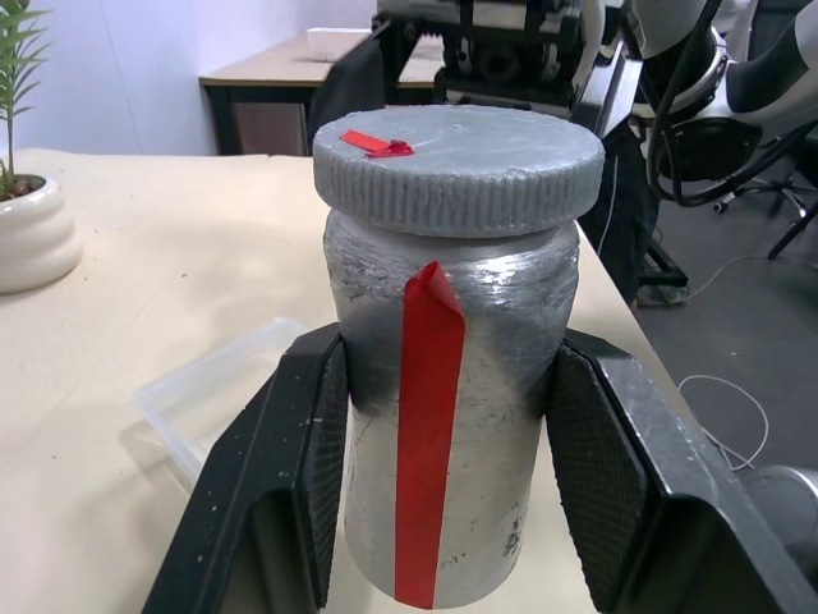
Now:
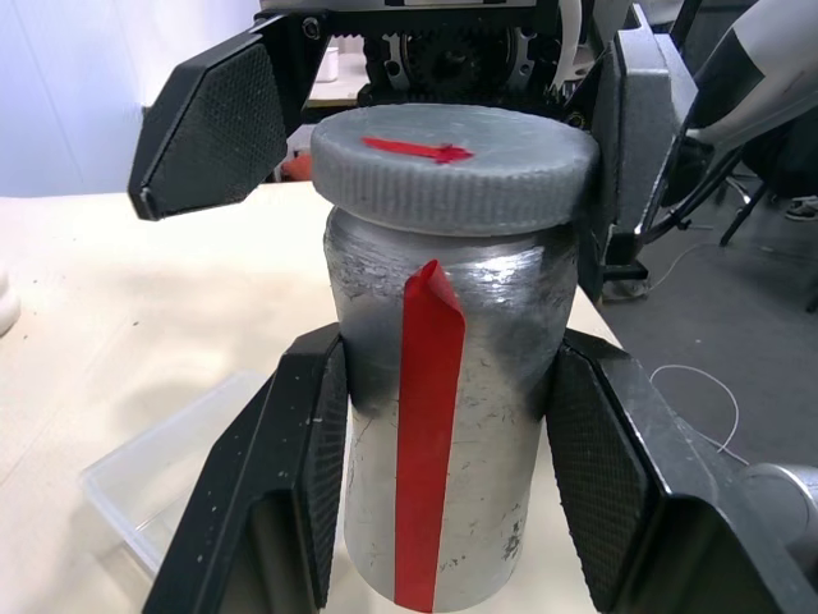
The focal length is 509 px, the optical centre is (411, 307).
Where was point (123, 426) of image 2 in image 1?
[170, 362]
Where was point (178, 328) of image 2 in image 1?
[224, 281]
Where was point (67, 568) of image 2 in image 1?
[117, 474]
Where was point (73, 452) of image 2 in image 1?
[125, 379]
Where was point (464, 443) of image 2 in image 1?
moved
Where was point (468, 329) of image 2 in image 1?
moved
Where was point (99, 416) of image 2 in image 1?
[149, 351]
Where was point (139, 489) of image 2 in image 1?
[182, 416]
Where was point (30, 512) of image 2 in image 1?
[87, 425]
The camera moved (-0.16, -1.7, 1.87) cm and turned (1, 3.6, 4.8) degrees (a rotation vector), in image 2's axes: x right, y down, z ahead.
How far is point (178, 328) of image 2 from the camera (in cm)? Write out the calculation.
Same point in image 1: (224, 281)
Lens distortion: small
Without the rotation = (224, 281) rotated by (-1, -3.6, -4.8) degrees = (186, 307)
Shift in y = 307 − 328 = -21 px
Pixels from centre = 307 − 307 = 0 px
Depth = (focal length × move down − pixels from centre × move ahead) ÷ shift = (509 × (-1.7) − 0 × 1.87) ÷ (-21) = (-865.3 − 0) ÷ (-21) = -865.3 ÷ (-21) = 41.2 cm
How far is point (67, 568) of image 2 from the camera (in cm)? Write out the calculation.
Same point in image 1: (117, 474)
Lens distortion: too large to triangulate
Depth ≈ 24.1 cm
